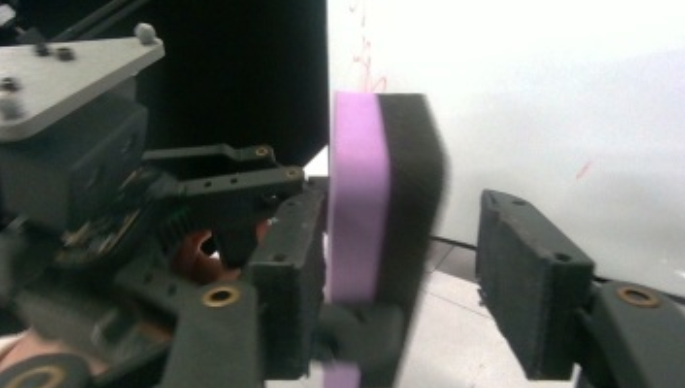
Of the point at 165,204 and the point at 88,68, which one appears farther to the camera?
the point at 165,204

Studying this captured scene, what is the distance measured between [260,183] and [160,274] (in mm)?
53

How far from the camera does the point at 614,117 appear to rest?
0.539ft

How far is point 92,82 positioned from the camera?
0.123 m

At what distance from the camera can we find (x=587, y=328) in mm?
71

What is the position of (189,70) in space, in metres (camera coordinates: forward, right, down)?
(0.955, -0.338, -0.273)

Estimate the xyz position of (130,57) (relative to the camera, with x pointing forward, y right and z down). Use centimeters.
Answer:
(13.5, -6.5, -4.2)

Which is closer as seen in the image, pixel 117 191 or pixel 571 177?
pixel 117 191

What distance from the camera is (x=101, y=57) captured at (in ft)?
0.436

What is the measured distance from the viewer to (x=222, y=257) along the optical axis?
188 millimetres

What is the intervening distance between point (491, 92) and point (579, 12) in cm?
5.4

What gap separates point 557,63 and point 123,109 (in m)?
0.177

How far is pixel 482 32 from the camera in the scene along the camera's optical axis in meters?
0.219

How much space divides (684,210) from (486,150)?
0.311 ft

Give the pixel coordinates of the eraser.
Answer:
[381, 210]

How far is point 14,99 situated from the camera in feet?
0.378

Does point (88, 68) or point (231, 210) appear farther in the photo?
point (231, 210)

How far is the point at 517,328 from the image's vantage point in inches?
3.42
